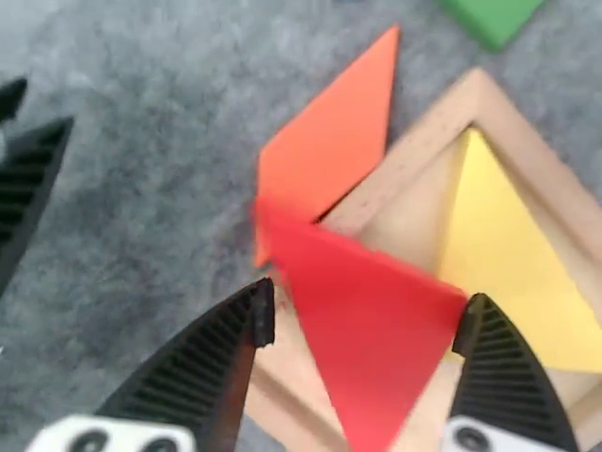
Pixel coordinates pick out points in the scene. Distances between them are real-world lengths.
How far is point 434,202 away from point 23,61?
12.8 cm

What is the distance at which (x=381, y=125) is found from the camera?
119mm

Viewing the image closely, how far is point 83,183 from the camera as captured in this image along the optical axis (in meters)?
0.13

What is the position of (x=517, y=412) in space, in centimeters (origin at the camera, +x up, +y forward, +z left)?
(-3.5, 7.8, -4.1)

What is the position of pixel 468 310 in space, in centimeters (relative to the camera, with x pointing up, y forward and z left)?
(-2.3, 11.1, -4.5)

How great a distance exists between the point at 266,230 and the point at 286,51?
5.2 centimetres

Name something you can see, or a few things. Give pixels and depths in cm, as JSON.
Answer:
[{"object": "square wooden tray", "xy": [415, 155], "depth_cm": 12.3}]

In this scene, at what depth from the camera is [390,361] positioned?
0.422ft

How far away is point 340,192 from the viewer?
0.405 feet

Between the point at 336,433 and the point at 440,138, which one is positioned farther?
the point at 336,433

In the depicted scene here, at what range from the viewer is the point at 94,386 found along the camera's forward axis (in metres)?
0.15

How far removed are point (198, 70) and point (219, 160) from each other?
2.6cm

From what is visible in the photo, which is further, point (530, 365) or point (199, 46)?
point (199, 46)

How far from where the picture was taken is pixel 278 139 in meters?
0.12

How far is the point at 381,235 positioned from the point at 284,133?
4.4cm

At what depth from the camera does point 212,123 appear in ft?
0.42

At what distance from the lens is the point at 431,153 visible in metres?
0.12

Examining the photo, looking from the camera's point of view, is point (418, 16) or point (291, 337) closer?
point (418, 16)
